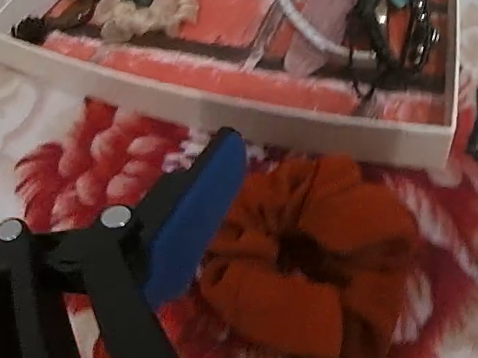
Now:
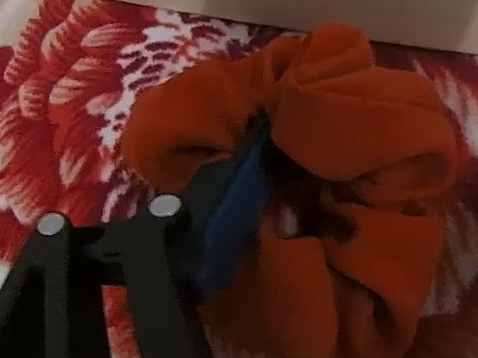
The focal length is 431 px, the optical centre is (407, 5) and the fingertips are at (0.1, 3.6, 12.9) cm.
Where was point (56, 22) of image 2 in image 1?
[102, 129]
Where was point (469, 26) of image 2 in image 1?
[421, 152]
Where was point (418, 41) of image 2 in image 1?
[386, 161]
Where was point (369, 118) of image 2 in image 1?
[353, 213]
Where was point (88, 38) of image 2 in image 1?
[134, 145]
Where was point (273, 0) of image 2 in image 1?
[281, 130]
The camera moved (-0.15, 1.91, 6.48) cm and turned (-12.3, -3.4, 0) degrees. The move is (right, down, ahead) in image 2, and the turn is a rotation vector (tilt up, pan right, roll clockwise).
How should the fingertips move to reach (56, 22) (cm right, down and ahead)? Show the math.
Same point in image 1: (102, 129)
Lens distortion: too large to triangulate
Estimated depth ≈ 14.8 cm
Right of the camera ≈ -16.0 cm
Down from the camera ≈ 0.8 cm
Offset = (right, down, depth) - fingertips = (-16.0, 0.8, 14.8) - (0.1, 3.6, 12.9) = (-16.1, -2.8, 1.9) cm
If I closed now, would that point be between the fingertips? no
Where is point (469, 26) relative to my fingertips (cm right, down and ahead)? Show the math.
Same point in image 1: (421, 152)
Lens distortion: too large to triangulate
Estimated depth ≈ 13.6 cm
Right of the camera = (x - centre x) · depth / focal length = (469 - 407) · 13.6 / 431 = 2.0 cm
Down from the camera = (y - centre y) · depth / focal length = (26 - 5) · 13.6 / 431 = 0.7 cm
Offset = (right, down, depth) - fingertips = (2.0, 0.7, 13.6) - (0.1, 3.6, 12.9) = (1.9, -2.9, 0.7) cm
If I closed now, would that point be between the fingertips? no
